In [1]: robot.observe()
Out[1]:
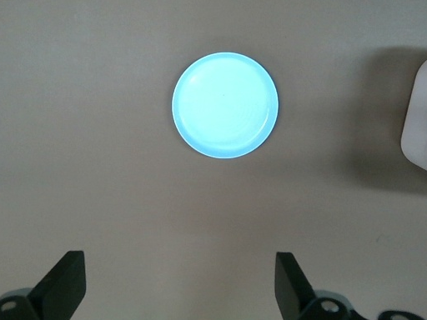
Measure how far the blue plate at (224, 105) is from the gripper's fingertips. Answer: About 44.2 centimeters.
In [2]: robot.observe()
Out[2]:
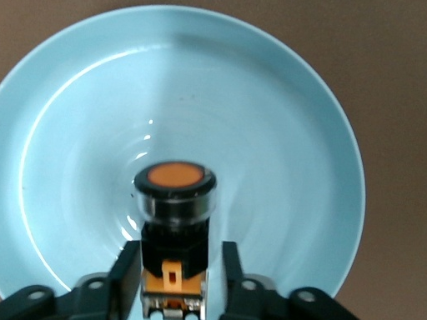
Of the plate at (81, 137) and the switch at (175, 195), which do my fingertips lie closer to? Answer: The switch.
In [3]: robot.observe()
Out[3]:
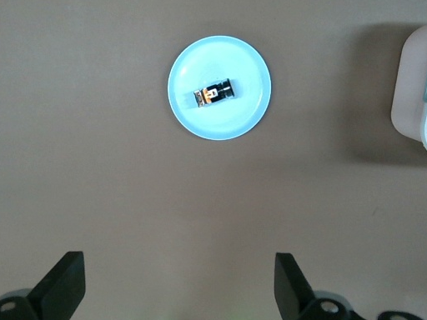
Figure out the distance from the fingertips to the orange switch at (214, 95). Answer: About 43.1 centimeters.
